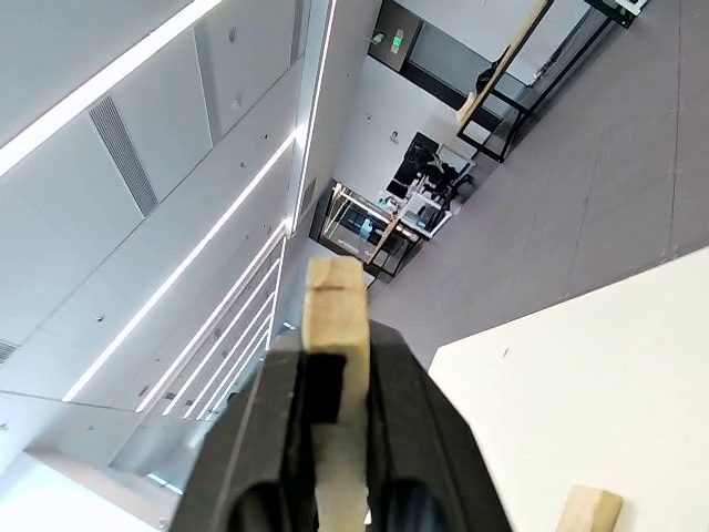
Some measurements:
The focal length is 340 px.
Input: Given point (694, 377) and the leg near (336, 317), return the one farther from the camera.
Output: point (694, 377)
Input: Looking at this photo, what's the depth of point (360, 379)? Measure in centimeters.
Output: 7.1
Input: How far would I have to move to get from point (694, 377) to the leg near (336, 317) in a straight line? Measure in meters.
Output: 0.367
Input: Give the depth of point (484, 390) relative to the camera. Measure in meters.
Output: 0.570
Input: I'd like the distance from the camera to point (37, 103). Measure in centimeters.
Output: 151.3
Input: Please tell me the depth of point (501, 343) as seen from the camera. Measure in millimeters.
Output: 598
